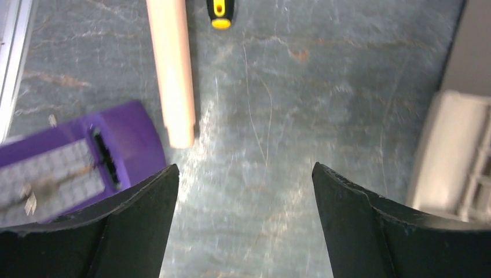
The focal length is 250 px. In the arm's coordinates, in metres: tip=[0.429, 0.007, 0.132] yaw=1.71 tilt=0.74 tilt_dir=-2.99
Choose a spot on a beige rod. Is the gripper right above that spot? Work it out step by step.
Beige rod: at (171, 69)
Going straight down, the gripper lands at: (248, 141)
Error right in the picture ≈ -0.069 m
Error up in the picture ≈ 0.070 m
Picture right, in the arm's axes = (cos(yaw), sin(yaw)) = (cos(1.71), sin(1.71)) = (-0.139, 0.990)
Picture up, in the arm's axes = (-sin(yaw), cos(yaw)) = (-0.990, -0.139)
Move = error right × picture right + error up × picture up = -0.069 × (-0.139, 0.990) + 0.070 × (-0.990, -0.139) = (-0.060, -0.078) m
Target = tip + move = (0.429, 0.007) + (-0.060, -0.078) = (0.369, -0.071) m
Length of the move = √((-0.060)² + (-0.078)²) = 0.098 m
Lined up (within 0.02 m)? 0.098 ≥ 0.02, so no
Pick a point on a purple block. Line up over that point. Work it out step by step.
Purple block: at (64, 168)
Going straight down, the gripper lands at: (248, 141)
Error right in the picture ≈ -0.126 m
Error up in the picture ≈ -0.005 m
Picture right, in the arm's axes = (cos(yaw), sin(yaw)) = (cos(1.71), sin(1.71)) = (-0.139, 0.990)
Picture up, in the arm's axes = (-sin(yaw), cos(yaw)) = (-0.990, -0.139)
Move = error right × picture right + error up × picture up = -0.126 × (-0.139, 0.990) + (-0.005) × (-0.990, -0.139) = (0.022, -0.124) m
Target = tip + move = (0.429, 0.007) + (0.022, -0.124) = (0.451, -0.117) m
Length of the move = √(0.022² + (-0.124)²) = 0.126 m
Lined up already (within 0.02 m)? 0.126 ≥ 0.02, so no
